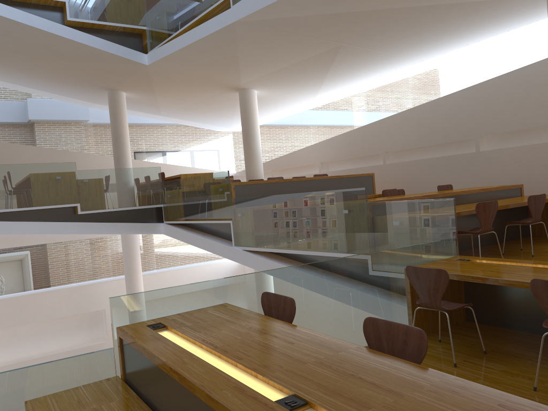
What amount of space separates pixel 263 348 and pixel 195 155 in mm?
13282

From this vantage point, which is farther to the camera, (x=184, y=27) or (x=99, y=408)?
(x=184, y=27)

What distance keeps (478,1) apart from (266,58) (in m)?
3.71

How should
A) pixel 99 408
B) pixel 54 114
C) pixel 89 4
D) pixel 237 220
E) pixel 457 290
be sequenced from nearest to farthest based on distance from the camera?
pixel 99 408, pixel 457 290, pixel 237 220, pixel 89 4, pixel 54 114

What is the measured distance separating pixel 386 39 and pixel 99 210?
5990 millimetres

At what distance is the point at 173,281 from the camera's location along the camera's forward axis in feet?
47.1

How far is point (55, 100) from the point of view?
42.5ft

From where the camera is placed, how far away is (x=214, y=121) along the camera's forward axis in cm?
1481

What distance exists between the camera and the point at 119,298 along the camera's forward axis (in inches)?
119

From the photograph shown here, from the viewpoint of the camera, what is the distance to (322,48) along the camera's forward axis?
8238 mm

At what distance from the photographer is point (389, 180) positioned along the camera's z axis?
1001cm

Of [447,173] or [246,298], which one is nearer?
[246,298]

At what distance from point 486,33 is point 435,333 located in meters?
5.66

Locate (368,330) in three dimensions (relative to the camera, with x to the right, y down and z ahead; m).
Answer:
(0.46, 0.61, 2.32)

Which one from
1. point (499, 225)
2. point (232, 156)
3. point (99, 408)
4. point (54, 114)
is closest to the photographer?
point (99, 408)

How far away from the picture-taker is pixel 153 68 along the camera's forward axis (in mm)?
9728

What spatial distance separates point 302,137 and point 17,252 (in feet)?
26.3

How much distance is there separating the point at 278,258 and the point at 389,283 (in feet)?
9.85

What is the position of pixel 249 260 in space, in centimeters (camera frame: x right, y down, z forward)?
(-38, 85, 725)

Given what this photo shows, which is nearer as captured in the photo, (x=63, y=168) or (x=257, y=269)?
(x=257, y=269)

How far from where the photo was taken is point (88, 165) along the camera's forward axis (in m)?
13.1

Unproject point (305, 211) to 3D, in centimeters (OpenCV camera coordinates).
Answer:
(41, 8, 618)

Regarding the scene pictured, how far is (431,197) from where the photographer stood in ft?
19.5
